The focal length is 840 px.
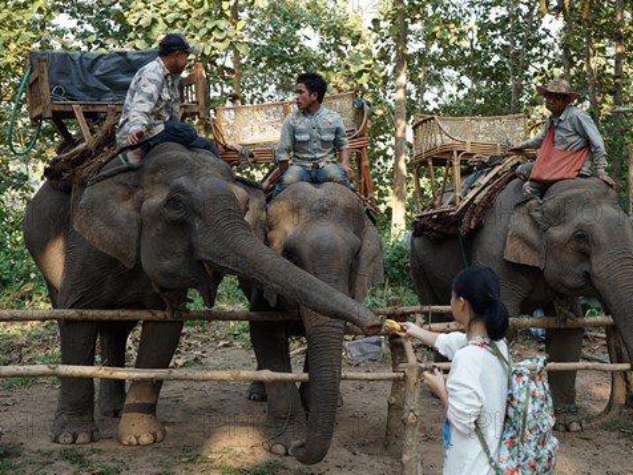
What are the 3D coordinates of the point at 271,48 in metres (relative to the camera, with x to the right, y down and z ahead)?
(-0.99, -4.22, 18.81)

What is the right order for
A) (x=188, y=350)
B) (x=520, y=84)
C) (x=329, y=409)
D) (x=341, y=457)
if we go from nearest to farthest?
1. (x=329, y=409)
2. (x=341, y=457)
3. (x=188, y=350)
4. (x=520, y=84)

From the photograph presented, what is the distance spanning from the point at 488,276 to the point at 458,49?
19.3m

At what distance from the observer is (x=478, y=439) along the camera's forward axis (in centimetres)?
344

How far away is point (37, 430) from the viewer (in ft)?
22.5

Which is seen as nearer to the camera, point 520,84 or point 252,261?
point 252,261

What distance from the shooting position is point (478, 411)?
11.1 ft

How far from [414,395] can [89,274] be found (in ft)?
8.79

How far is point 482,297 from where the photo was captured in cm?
344

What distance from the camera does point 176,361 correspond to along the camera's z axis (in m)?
10.6

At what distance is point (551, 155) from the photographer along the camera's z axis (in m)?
7.51

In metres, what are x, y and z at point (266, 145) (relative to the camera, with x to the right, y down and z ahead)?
(-0.54, -1.00, 9.17)

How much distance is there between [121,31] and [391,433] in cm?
1074

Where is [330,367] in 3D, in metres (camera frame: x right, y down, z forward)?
(0.09, 0.84, 5.37)

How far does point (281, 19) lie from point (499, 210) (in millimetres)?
13498

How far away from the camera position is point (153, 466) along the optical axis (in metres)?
5.82

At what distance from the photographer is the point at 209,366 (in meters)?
10.3

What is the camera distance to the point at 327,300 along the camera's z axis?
16.0ft

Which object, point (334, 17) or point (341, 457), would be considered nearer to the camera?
point (341, 457)

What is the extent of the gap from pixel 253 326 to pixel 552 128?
3231 mm

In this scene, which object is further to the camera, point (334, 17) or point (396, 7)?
point (334, 17)

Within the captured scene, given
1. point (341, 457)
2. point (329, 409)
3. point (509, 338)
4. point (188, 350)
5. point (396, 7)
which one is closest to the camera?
point (329, 409)

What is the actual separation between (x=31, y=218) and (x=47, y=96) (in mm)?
1204
